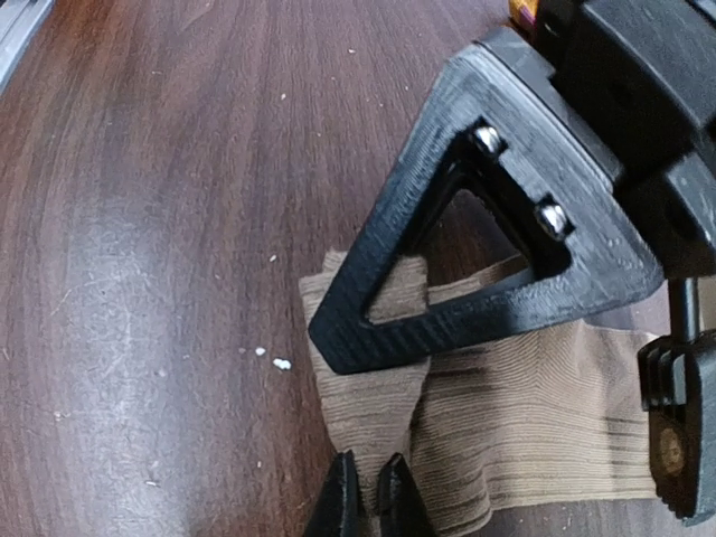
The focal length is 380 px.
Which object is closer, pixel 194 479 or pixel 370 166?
pixel 194 479

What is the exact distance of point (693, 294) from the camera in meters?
0.073

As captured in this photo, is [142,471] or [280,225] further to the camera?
[280,225]

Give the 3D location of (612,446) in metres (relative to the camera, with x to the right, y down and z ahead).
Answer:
(0.104, 0.076, 0.123)

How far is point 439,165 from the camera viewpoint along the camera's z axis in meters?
0.078

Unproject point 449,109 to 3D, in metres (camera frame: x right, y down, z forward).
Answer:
(0.018, -0.033, 0.074)

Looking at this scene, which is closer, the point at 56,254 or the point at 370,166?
the point at 56,254

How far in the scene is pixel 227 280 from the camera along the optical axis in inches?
4.23

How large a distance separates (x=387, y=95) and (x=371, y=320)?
0.109 metres

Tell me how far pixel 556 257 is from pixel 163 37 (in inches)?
7.01

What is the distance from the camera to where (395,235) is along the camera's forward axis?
0.085 meters

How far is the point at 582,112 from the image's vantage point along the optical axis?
2.47 inches

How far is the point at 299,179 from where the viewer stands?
0.127 m

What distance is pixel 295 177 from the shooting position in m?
0.127

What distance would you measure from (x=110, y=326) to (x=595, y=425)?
0.177m

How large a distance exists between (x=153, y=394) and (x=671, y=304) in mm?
143

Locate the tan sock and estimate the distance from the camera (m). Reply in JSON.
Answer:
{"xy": [536, 414], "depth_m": 0.118}

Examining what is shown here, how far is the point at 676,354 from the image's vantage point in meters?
0.072
